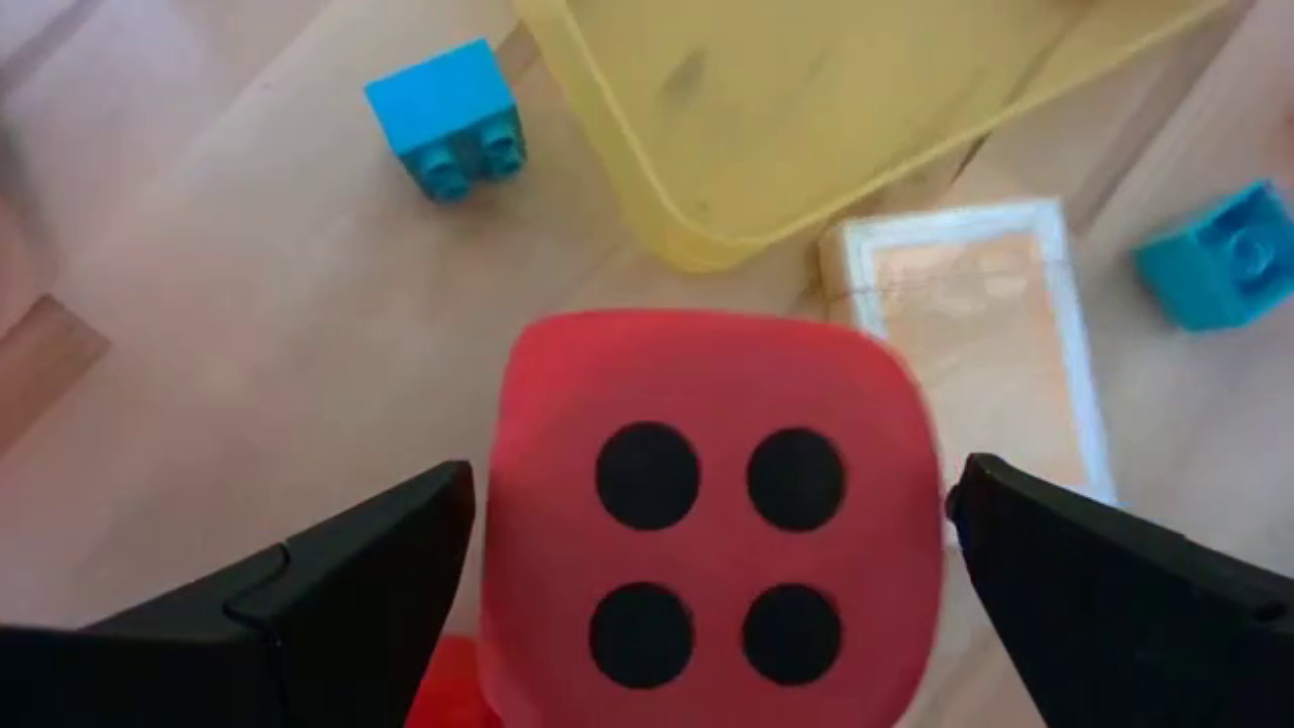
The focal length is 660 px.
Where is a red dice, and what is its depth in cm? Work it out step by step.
Pixel: (716, 553)
Edges: (488, 518), (941, 518)
Span in the image = 941 - 488 = 453 px
Real span ≈ 6.7 cm
Depth = focal length · real span / span in the image = 660 · 6.7 / 453 = 9.8 cm
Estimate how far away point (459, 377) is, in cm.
17.9
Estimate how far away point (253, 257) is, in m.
0.175
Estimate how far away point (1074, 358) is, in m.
0.175
